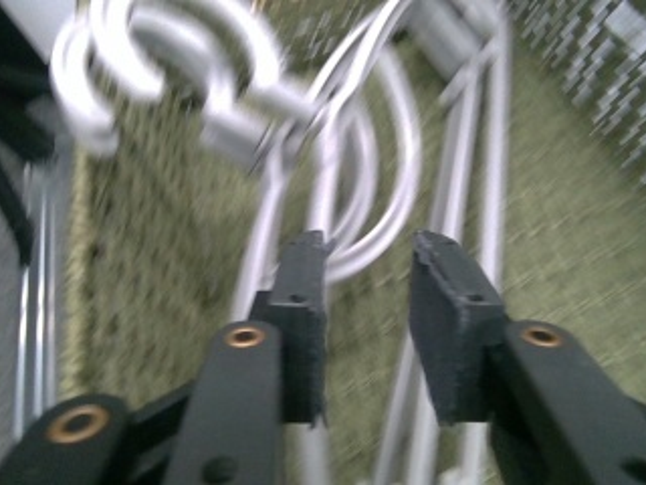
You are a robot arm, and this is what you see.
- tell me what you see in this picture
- a black robot gripper is reaching over some white hangers with curved hooks lying in a green woven basket.
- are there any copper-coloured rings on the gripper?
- yes, there are
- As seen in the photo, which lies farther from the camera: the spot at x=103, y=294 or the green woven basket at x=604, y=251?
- the green woven basket at x=604, y=251
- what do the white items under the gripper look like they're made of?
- they look like they're made of smooth plastic.
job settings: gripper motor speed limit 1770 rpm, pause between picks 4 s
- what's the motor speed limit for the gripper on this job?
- the gripper motor speed limit is 1770 rpm.
